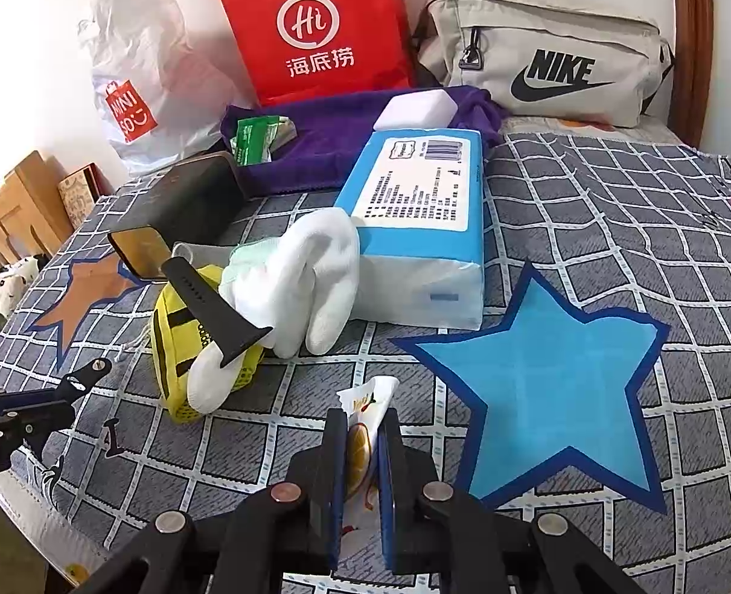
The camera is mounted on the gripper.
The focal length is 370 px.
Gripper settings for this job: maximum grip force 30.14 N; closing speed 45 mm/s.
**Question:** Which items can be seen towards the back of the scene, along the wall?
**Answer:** A white plastic bag, a red bag with white lettering, a purple cloth and a pale Nike bag can be seen towards the back.

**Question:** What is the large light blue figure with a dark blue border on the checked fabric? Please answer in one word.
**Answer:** Star

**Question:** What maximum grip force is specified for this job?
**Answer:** The maximum grip force specified is 30.14 N.

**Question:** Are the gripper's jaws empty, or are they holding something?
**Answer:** The gripper's jaws are holding a small item with a printed wrapper.

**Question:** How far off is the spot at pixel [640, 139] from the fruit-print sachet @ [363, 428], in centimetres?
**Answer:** 50.3 cm.

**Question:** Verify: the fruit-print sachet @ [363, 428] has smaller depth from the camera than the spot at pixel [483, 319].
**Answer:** Yep.

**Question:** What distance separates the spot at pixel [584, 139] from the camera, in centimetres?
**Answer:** 35.5 cm.

